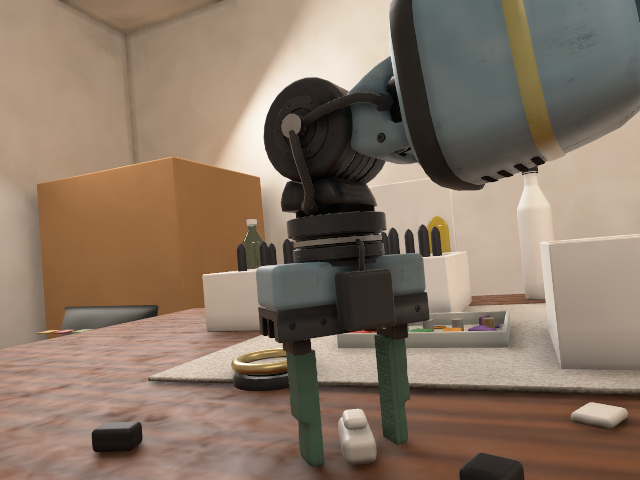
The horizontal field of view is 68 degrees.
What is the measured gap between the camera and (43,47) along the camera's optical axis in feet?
9.192

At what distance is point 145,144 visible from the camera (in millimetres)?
3344

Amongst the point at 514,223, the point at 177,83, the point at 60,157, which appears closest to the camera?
the point at 514,223

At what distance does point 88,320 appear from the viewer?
1.603m

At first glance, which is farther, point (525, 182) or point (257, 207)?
point (257, 207)

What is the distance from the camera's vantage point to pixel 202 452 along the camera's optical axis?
34.8 cm

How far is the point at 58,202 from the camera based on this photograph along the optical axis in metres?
2.480

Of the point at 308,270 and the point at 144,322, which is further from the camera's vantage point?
the point at 144,322

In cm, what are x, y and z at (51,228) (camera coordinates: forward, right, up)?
(250.1, -142.2, 6.1)

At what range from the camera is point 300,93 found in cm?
30.6

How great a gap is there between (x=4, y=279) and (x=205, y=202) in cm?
114.3

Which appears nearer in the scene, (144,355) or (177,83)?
(144,355)

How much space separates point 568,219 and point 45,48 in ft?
10.095

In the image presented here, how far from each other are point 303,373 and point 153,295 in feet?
6.838

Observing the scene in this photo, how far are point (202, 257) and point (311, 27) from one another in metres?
1.555

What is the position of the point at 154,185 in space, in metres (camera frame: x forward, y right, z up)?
(2.230, -0.782, 0.257)

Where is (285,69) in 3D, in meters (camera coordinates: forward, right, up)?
(2.911, -0.213, 1.051)

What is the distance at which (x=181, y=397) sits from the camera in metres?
0.501

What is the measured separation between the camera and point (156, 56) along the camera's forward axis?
130.09 inches

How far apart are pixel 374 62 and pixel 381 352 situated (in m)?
2.604

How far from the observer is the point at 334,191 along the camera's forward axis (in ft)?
0.989

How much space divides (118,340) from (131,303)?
1.408 meters

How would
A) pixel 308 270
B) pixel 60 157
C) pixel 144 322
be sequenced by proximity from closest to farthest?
pixel 308 270, pixel 144 322, pixel 60 157
